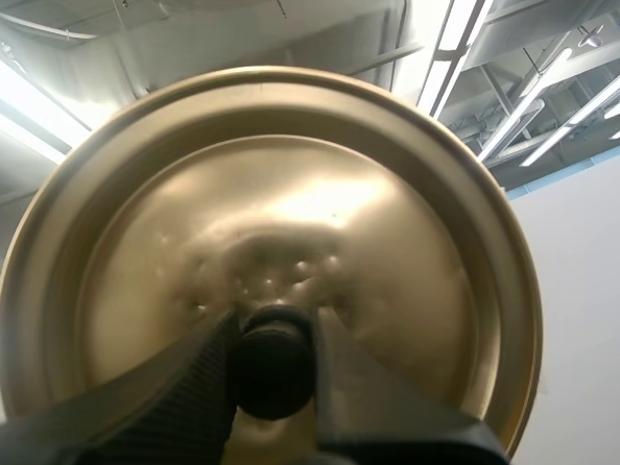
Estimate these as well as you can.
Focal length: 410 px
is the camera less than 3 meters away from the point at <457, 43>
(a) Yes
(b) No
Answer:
(a) Yes
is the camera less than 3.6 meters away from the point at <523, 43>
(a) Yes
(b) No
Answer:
(a) Yes
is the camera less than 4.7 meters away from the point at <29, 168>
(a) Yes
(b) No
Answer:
(a) Yes
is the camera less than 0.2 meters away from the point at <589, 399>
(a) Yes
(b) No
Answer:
(b) No
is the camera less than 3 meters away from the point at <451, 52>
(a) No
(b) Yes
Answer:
(b) Yes
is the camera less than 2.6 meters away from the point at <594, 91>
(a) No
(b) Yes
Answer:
(a) No
